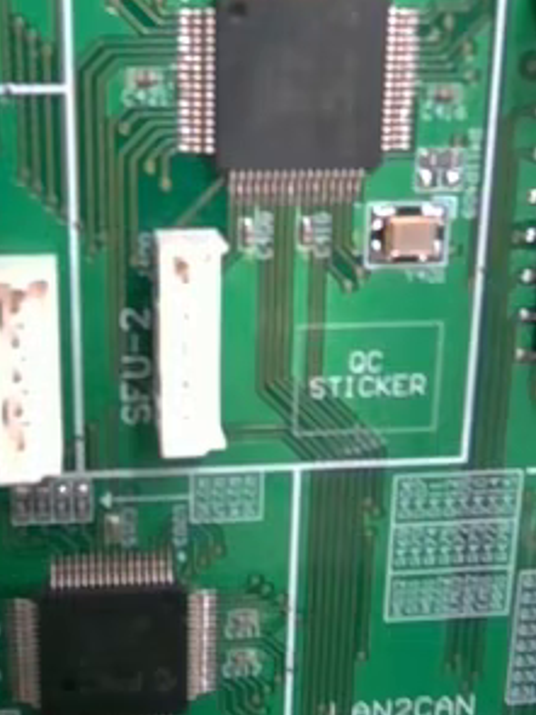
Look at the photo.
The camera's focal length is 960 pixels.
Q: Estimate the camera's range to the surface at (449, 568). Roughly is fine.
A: It's about 7 cm away.
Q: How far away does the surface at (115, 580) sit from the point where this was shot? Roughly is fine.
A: Approximately 6 cm.
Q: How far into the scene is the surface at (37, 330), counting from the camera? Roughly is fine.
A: 5 cm from the camera.
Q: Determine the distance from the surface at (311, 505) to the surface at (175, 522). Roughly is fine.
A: They're about 1 cm apart.
